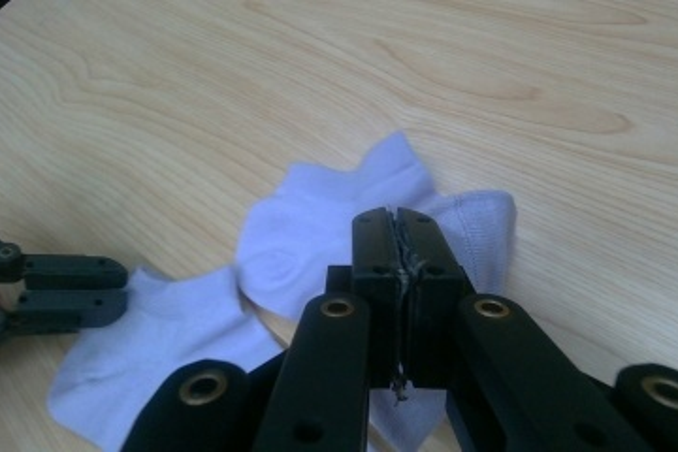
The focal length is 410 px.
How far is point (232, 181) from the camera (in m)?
0.220
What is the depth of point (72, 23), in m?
0.342
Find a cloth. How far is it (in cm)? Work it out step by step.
Pixel: (185, 324)
Edges: (49, 407), (236, 294)
Size in the image = √((236 - 49)² + (407 - 294)²) = 218 px
Real size ≈ 9.8 cm
Depth = focal length × real size / size in the image = 410 × 9.8 / 218 = 18.4 cm
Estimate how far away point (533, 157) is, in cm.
18.1
